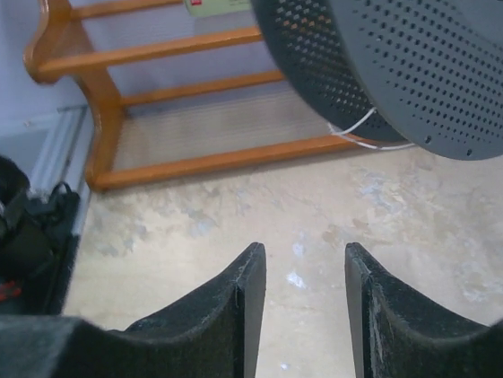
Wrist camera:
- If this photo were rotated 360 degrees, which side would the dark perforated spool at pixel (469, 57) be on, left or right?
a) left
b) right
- b
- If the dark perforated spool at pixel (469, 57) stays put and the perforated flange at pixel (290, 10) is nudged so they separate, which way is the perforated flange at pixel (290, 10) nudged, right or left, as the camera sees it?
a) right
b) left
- b
